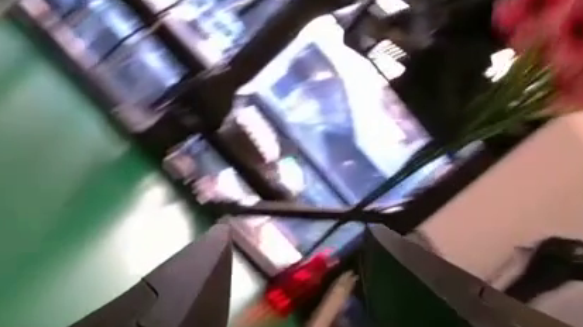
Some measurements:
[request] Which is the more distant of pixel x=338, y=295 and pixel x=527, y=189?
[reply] pixel x=527, y=189
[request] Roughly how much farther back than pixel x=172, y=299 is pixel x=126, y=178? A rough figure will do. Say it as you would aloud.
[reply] fifty-one centimetres
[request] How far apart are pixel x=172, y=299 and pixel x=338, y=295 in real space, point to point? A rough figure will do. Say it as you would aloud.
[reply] seventy-one centimetres
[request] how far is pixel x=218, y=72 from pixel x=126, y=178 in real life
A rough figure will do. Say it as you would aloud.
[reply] twenty-two centimetres
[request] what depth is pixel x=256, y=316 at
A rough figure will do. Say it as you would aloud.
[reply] sixty-one centimetres
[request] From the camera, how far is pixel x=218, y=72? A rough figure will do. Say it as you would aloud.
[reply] seventy centimetres
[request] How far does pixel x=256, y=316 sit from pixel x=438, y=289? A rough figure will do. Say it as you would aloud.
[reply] fifty-eight centimetres
